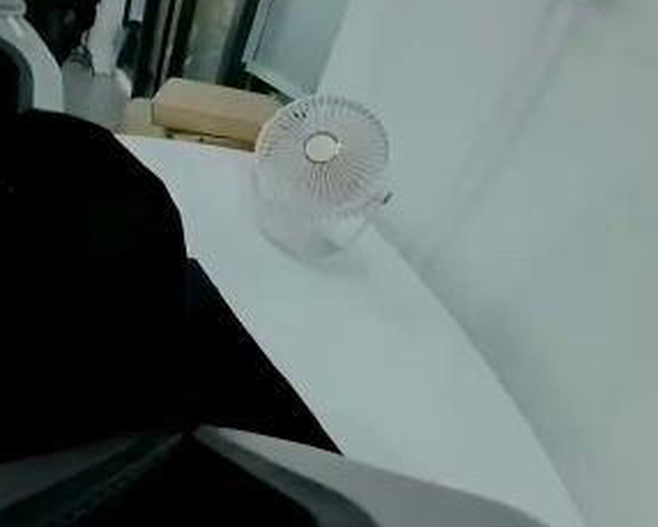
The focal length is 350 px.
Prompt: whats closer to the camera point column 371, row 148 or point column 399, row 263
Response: Point column 371, row 148

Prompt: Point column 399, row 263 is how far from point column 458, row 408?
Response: Around 9.3 inches

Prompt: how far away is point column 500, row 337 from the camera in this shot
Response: Around 20.3 inches

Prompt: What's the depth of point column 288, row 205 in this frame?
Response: Around 15.5 inches

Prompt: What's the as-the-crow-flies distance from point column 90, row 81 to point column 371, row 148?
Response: Around 143.4 inches

